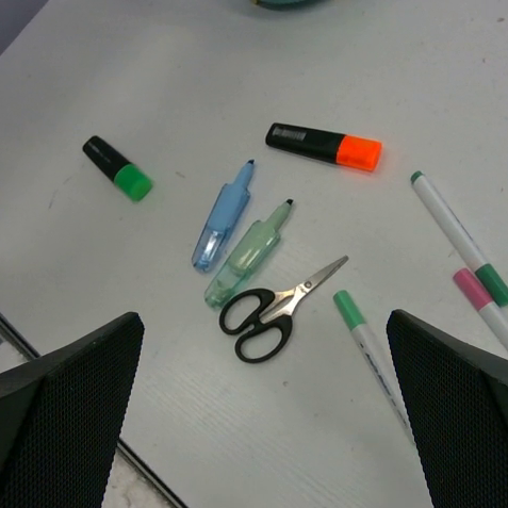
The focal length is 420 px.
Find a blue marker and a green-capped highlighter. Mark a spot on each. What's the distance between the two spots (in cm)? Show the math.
Blue marker: at (234, 196), depth ≈ 37.1 cm
Green-capped highlighter: at (263, 234), depth ≈ 35.6 cm
Difference in the image plane ≈ 4.3 cm
Depth difference = 37.1 − 35.6 = 1.5 cm
Straight-line distance = √(difference in the image plane² + depth difference²) = √(4.3² + 1.5²) = 4.6 cm
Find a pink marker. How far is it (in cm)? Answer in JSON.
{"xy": [469, 284], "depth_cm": 29.9}
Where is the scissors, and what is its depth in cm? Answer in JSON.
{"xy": [275, 311], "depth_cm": 33.7}
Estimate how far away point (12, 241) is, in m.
0.45
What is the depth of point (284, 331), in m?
0.33
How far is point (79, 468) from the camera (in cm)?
9.9
